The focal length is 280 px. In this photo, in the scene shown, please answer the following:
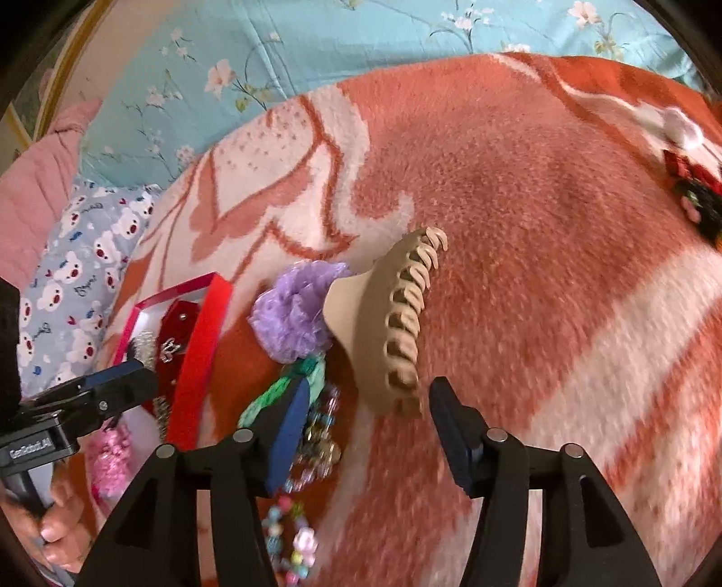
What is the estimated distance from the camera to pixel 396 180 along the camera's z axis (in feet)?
0.755

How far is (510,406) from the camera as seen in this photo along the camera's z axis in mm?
108

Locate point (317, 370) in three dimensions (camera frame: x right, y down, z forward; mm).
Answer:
(-29, 36, 161)

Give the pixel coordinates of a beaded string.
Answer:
[289,533]

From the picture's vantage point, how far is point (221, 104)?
0.314 m

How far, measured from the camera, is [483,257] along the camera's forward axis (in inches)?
6.19

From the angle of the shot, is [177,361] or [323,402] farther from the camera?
[177,361]

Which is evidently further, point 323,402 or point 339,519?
point 323,402

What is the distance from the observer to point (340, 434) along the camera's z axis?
0.491ft

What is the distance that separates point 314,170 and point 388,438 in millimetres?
283

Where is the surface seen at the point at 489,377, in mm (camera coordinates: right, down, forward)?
(59, 32, 121)

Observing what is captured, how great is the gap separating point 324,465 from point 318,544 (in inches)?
1.96

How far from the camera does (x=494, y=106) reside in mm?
209

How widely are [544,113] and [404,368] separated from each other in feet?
0.902

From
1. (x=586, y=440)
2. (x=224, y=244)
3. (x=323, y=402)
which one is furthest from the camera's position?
(x=224, y=244)

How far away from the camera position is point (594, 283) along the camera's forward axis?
11.0 centimetres

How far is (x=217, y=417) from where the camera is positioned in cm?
18.5

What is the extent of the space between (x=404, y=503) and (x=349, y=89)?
391 millimetres
